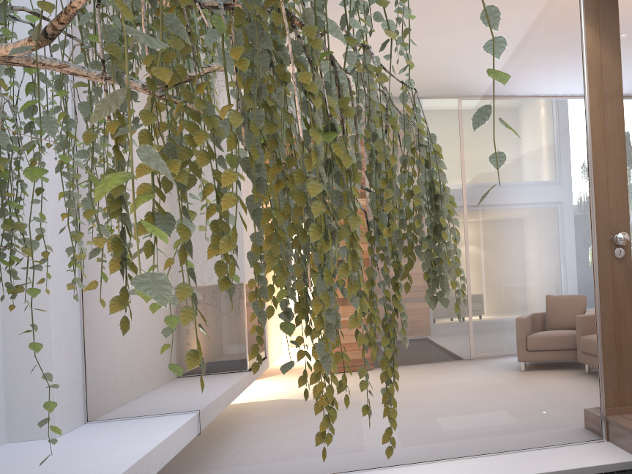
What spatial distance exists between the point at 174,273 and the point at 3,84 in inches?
76.4

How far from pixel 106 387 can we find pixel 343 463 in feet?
3.88

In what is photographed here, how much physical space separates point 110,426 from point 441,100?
2214 mm

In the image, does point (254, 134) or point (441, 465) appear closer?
point (254, 134)

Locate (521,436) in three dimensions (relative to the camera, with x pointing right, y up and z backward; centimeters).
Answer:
(109, -106, -308)

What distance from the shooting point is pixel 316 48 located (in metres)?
0.77

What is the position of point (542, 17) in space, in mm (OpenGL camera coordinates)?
(1196, 1214, -3272)

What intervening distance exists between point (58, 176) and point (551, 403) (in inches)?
103

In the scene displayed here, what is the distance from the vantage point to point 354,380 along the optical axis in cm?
315

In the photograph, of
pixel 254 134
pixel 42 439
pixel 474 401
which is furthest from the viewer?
pixel 474 401

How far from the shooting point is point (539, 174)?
126 inches

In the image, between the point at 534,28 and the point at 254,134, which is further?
the point at 534,28

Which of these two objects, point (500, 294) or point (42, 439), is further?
point (500, 294)

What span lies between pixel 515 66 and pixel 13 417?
112 inches

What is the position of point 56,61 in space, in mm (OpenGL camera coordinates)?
(-410, 280, -1158)

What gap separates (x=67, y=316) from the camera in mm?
3105

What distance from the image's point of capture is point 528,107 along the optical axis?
323cm

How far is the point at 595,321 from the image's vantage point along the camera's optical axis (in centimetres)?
311

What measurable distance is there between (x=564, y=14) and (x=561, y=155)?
2.59 feet

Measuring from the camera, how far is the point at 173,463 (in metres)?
3.17

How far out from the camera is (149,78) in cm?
76

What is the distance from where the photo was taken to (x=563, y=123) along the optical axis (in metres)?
3.22

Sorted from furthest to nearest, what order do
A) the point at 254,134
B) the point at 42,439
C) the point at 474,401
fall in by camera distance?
the point at 474,401
the point at 42,439
the point at 254,134
